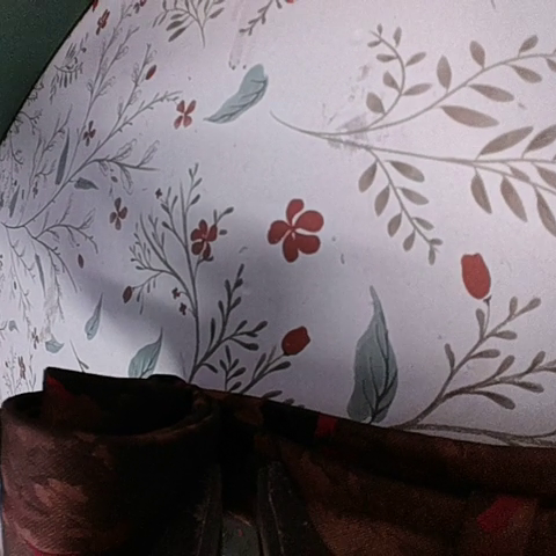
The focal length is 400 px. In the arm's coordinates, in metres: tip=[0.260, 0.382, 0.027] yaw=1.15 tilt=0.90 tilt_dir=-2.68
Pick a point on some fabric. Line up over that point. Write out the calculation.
Fabric: at (320, 483)
Where the gripper would land: (239, 478)
Offset right in the picture ≈ 0.018 m
Offset up in the picture ≈ 0.001 m
Picture right, in the arm's axes = (cos(yaw), sin(yaw)) = (cos(1.15), sin(1.15)) = (0.408, 0.913)
Picture up, in the arm's axes = (-sin(yaw), cos(yaw)) = (-0.913, 0.408)
Move = offset right * picture right + offset up * picture up = 0.018 * (0.408, 0.913) + 0.001 * (-0.913, 0.408) = (0.006, 0.017) m
Goal = tip + move = (0.260, 0.382) + (0.006, 0.017) = (0.266, 0.399) m
Distance to move = sqrt(0.006^2 + 0.017^2) = 0.018 m
Already lined up (within 0.02 m)? 0.018 < 0.02, so yes
